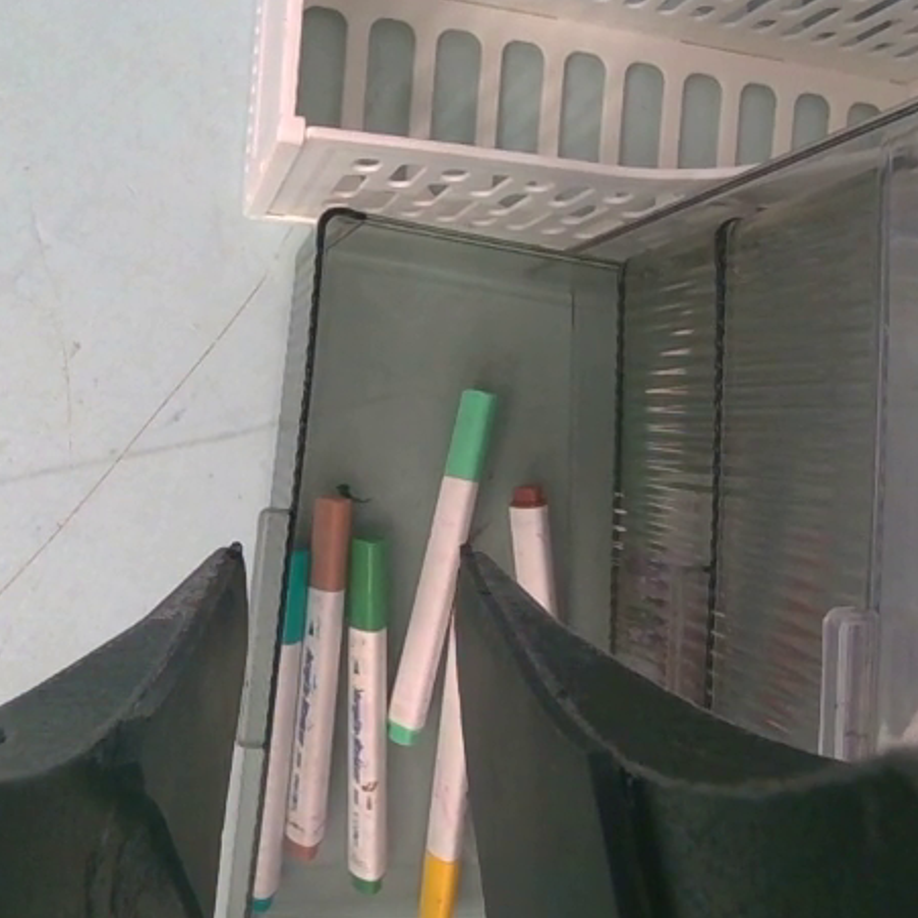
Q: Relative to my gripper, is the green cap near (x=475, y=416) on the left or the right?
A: Right
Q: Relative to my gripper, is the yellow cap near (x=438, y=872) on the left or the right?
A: Right
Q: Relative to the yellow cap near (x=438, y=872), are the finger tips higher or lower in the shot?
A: Higher
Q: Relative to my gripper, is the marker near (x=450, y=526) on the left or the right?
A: Right
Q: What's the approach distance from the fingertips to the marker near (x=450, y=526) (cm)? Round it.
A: ~9cm
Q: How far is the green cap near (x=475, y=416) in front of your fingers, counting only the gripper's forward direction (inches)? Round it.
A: ~5in
